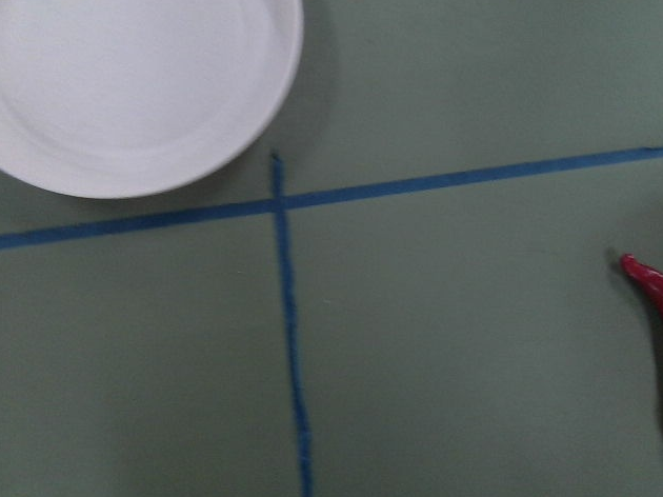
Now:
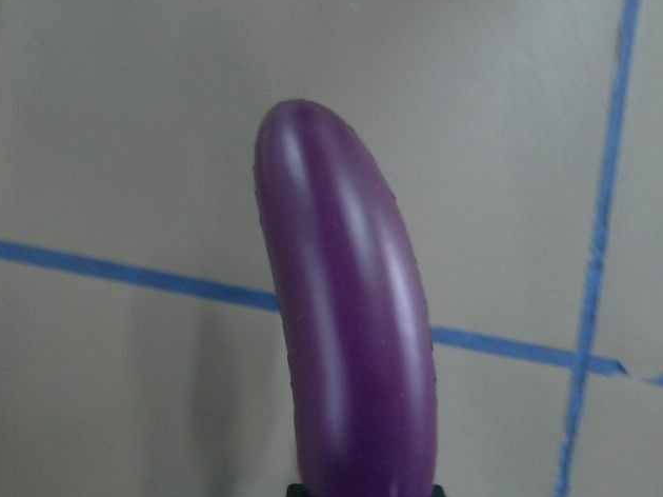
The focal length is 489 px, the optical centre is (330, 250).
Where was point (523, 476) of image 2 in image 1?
out of view
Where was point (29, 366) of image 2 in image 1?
[411, 255]
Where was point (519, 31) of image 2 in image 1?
out of view
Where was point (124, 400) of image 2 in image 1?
[480, 257]
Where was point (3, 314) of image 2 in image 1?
[381, 224]
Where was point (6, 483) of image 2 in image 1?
[424, 342]
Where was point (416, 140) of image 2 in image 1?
[603, 13]
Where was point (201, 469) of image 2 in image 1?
[544, 286]
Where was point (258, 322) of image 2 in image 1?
[547, 173]
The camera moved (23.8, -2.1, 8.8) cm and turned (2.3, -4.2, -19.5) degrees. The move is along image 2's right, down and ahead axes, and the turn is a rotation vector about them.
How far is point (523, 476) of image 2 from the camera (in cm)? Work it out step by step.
In image 1: out of view, so can't triangulate
Depth by eye ≈ 28.3 cm
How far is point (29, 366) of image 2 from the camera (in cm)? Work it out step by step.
In image 1: (411, 255)
Lens distortion: small
Without the rotation = (411, 255) rotated by (-2.3, 4.2, 19.5) degrees = (438, 308)
Disparity in x = 438 − 29 = 409 px
Pixels from centre = 438 − 330 = 108 px
Depth = (focal length × move right − pixels from centre × move ahead) ÷ disparity = (489 × 23.8 − 108 × 8.8) ÷ 409 = (11638.2 − 950.4) ÷ 409 = 10687.8 ÷ 409 = 26.1 cm
